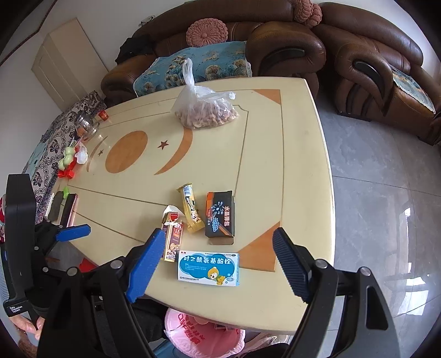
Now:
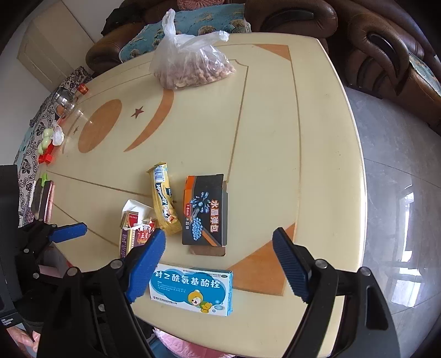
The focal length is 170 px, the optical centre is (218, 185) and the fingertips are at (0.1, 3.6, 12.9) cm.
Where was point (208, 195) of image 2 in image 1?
[222, 203]
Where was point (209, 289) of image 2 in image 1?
[223, 265]
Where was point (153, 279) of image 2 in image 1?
[182, 262]
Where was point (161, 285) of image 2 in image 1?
[187, 267]
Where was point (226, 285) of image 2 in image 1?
[235, 262]
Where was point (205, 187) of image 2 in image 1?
[220, 198]
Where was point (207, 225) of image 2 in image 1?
[222, 222]
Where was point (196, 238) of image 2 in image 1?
[215, 230]
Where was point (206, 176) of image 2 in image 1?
[220, 192]
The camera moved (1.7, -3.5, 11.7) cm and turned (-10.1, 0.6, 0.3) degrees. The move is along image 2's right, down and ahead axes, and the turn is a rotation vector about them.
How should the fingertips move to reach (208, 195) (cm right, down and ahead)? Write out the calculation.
Match in image 1: (222, 203)
Lens distortion: small
Without the rotation = (222, 203) rotated by (10.1, -0.6, -0.3) degrees = (220, 173)
Shift in y = 173 - 195 = -22 px
Pixels from centre = 173 - 185 = -12 px
Depth = (focal length * move down - pixels from centre * move ahead) / shift = (170 * (-3.5) - (-12) * 11.7) / (-22) = (-595 - (-140.4)) / (-22) = -454.6 / (-22) = 20.7 cm
Right of the camera = (x - centre x) * depth / focal length = (208 - 218) * 20.7 / 170 = -1.2 cm
Down from the camera = (y - centre y) * depth / focal length = (195 - 185) * 20.7 / 170 = 1.2 cm
Offset = (right, down, depth) - fingertips = (-1.2, 1.2, 20.7) - (0.1, 3.6, 12.9) = (-1.3, -2.4, 7.8) cm
Would the fingertips close on that exact spot? no
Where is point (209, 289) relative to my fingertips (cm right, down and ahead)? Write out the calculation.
Match in image 1: (223, 265)
Lens distortion: too large to triangulate
Estimated depth: about 17.6 cm
Right of the camera: about -1.1 cm
Down from the camera: about 12.5 cm
Offset = (right, down, depth) - fingertips = (-1.1, 12.5, 17.6) - (0.1, 3.6, 12.9) = (-1.2, 8.9, 4.7) cm
Would the fingertips close on that exact spot? no
